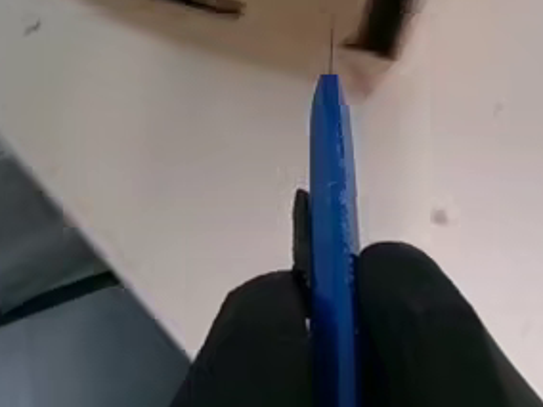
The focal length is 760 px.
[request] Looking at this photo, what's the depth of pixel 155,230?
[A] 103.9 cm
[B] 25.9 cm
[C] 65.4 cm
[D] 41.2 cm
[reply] B
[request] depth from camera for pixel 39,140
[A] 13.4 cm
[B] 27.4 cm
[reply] B
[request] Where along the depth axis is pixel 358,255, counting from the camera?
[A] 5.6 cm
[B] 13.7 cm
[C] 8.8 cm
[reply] C
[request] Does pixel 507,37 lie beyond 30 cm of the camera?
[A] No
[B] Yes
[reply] A
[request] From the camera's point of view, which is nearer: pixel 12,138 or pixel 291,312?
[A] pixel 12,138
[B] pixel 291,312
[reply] B
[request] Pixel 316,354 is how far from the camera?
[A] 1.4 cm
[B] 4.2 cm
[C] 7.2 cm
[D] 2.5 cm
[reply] C
